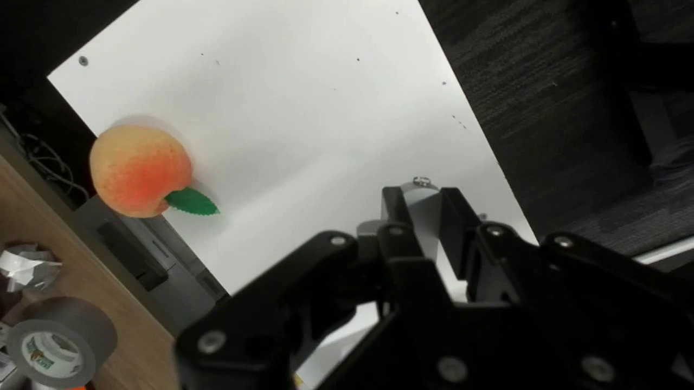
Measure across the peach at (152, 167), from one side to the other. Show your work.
True span ≈ 7.3 cm
Opposite edges: (151, 127), (155, 216)
Apparent span = √((155 − 151)² + (216 − 127)²) = 89 px
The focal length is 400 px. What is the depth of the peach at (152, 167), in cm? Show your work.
Distance from the camera = focal length × true span ÷ apparent span = 400 × 7.3 ÷ 89 = 32.8 cm
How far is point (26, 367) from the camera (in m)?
0.521
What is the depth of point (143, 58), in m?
0.330
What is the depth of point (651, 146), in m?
1.034
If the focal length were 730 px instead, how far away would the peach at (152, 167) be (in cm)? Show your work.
Distance from the camera = focal length × true span ÷ apparent span = 730 × 7.3 ÷ 89 = 59.9 cm
